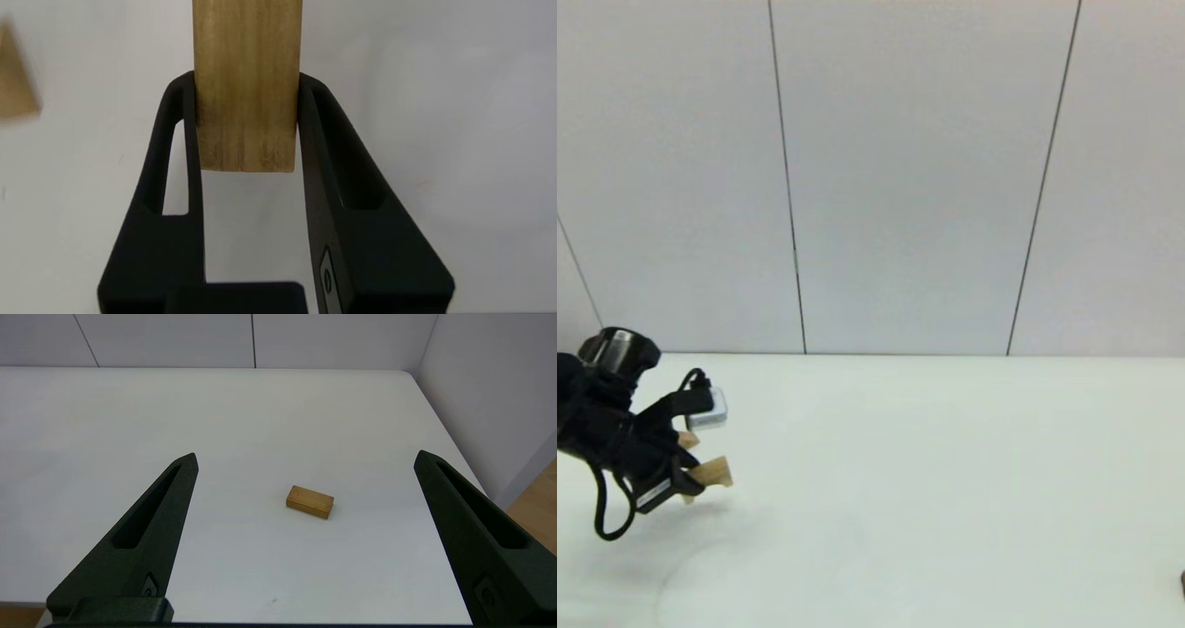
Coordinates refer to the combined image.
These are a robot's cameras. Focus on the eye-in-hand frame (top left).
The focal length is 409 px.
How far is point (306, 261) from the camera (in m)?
0.201
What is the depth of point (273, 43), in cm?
10.7
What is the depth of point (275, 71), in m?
0.109
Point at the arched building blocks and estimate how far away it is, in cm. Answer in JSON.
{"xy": [248, 61], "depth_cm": 10.9}
